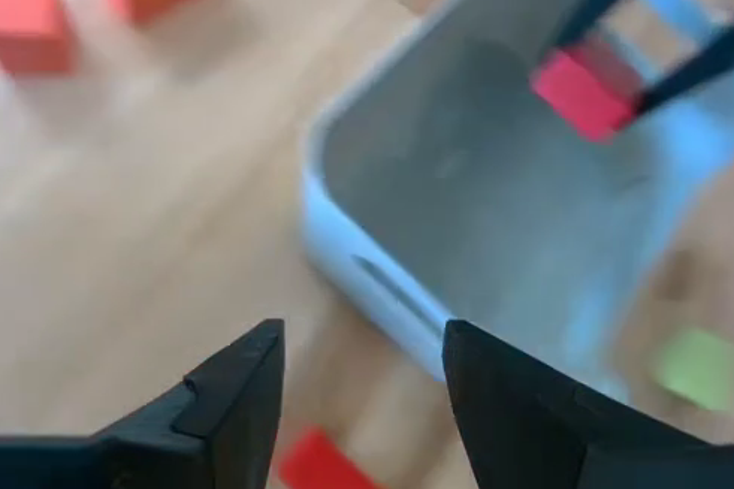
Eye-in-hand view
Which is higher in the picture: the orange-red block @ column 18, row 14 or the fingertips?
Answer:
The orange-red block @ column 18, row 14.
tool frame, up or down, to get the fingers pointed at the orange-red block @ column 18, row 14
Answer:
Up.
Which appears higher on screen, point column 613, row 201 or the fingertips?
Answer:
Point column 613, row 201.
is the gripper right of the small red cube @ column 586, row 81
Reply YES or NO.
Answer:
NO.
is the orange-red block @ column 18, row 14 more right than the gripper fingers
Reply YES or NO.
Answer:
NO.
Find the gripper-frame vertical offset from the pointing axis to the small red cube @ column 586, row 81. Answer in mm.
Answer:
57 millimeters up.
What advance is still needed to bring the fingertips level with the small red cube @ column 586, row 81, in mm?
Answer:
83 millimeters.
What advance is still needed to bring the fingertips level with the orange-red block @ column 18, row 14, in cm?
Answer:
12.9 centimeters.
